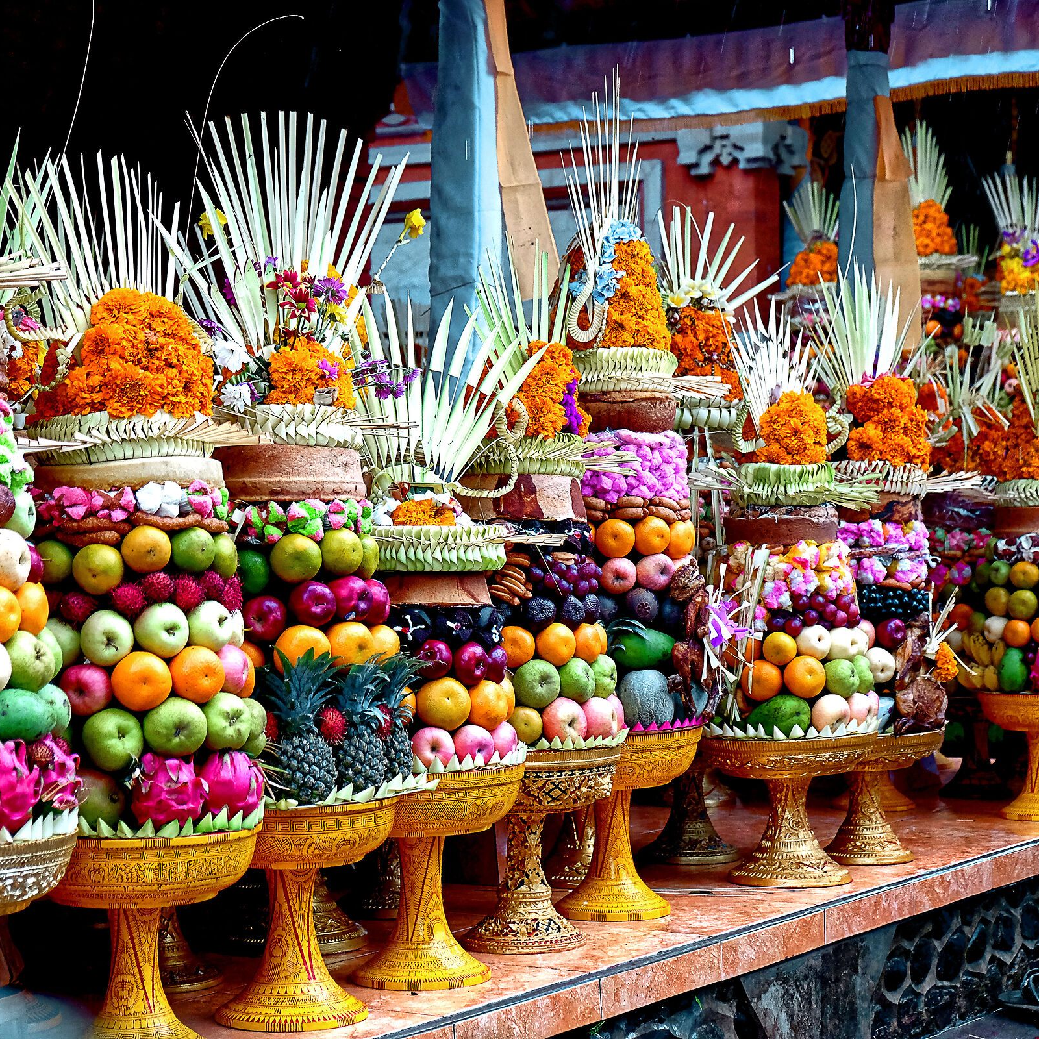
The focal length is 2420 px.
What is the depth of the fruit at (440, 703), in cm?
361.7
